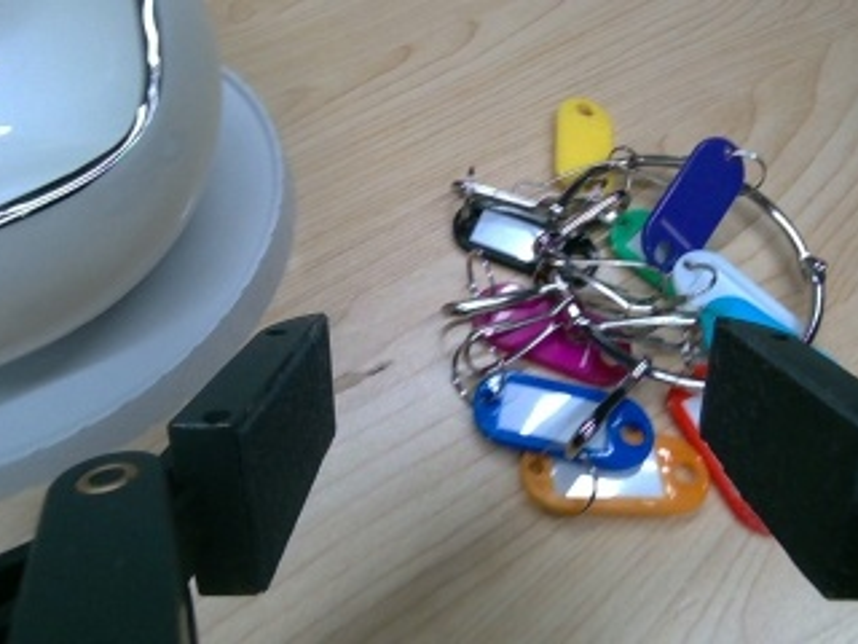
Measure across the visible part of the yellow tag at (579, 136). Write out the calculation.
Real span: about 2.1 cm
Endpoints: (556, 136), (612, 136)
Apparent span = 612 - 556 = 56 px
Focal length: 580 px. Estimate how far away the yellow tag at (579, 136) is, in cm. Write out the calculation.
Depth = focal length * real span / apparent span = 580 * 2.1 / 56 = 21.8 cm
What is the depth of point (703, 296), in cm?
16.8
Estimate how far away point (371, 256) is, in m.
0.18
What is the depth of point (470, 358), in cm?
16.6
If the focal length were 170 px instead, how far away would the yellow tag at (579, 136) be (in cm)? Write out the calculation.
Depth = focal length * real span / apparent span = 170 * 2.1 / 56 = 6.4 cm
